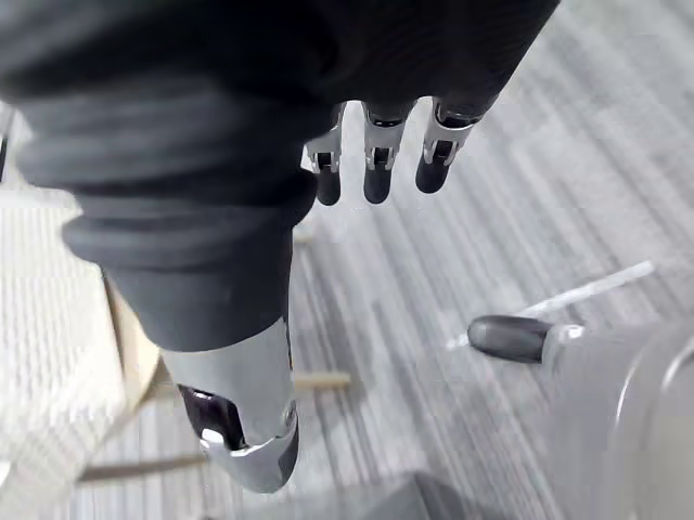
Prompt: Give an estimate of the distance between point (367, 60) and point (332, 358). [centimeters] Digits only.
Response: 70.0

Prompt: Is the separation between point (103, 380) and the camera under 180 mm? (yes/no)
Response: No.

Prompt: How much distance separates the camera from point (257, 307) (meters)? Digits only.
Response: 0.070

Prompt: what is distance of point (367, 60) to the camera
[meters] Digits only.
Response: 0.064

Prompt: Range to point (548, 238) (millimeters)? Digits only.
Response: 551

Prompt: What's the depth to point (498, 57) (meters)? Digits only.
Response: 0.076

